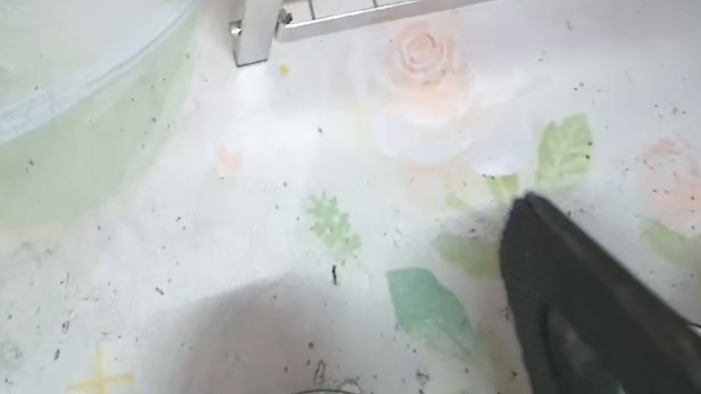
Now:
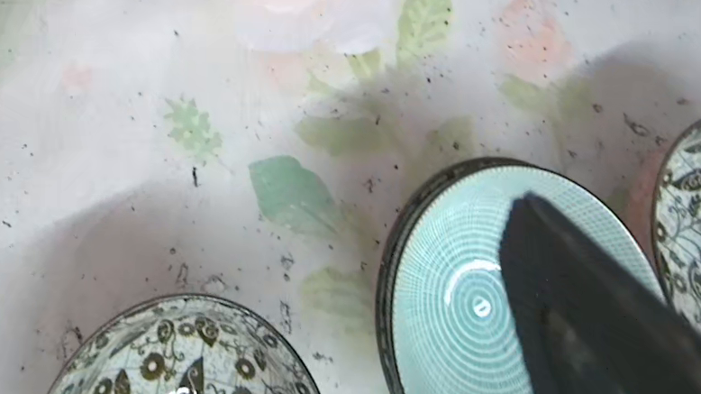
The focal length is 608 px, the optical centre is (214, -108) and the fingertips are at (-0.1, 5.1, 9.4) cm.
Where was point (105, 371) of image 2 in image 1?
out of view
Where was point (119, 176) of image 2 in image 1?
[263, 262]
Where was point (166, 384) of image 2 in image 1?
out of view
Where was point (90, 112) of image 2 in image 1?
[238, 195]
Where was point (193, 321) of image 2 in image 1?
out of view
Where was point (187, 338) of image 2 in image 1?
out of view
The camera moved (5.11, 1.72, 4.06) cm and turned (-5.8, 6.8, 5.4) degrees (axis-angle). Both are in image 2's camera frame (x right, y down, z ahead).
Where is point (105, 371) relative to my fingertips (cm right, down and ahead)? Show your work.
Same point in image 1: out of view, so can't triangulate
Depth ≈ 26.0 cm
Right of the camera ≈ -4.6 cm
Down from the camera ≈ 19.2 cm
From the fingertips = (right, down, depth) − fingertips = (-4.6, 19.2, 26.0) − (-0.1, 5.1, 9.4) = (-4.5, 14.1, 16.6) cm
Between the fingers? no
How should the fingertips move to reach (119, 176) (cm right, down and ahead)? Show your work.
Same point in image 1: (263, 262)
Lens distortion: small
With the camera's turn undone = (263, 262) rotated by (5.8, -6.8, -5.4) degrees = (220, 178)
Shift in x = 220 − 119 = 101 px
Pixels from centre = 220 − 214 = 6 px
Depth = (focal length × move right − pixels from centre × move ahead) ÷ shift = (608 × 5.11 − 6 × 4.06) ÷ 101 = (3106.88 − 24.36) ÷ 101 = 3082.52 ÷ 101 = 30.5 cm
Right of the camera ≈ -4.8 cm
Down from the camera ≈ 13.4 cm
From the fingertips = (right, down, depth) − fingertips = (-4.8, 13.4, 30.5) − (-0.1, 5.1, 9.4) = (-4.7, 8.3, 21.1) cm
Between the fingers? no
